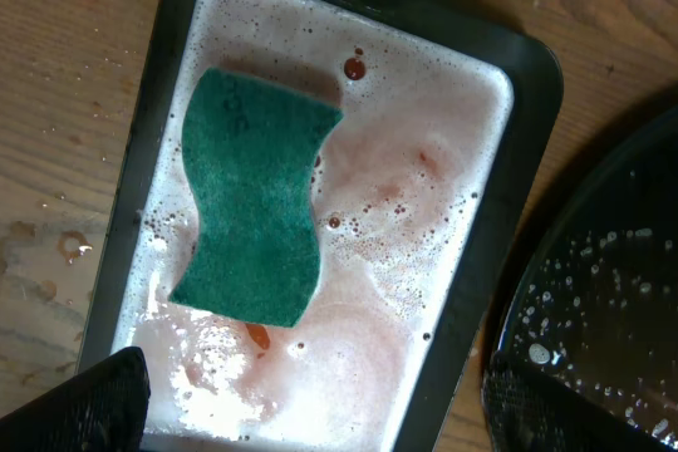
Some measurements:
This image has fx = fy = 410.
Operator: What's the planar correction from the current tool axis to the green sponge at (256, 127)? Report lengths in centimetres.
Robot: left: 2.9cm; up: 2.8cm
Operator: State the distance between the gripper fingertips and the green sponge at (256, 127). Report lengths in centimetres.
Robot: 13.7cm
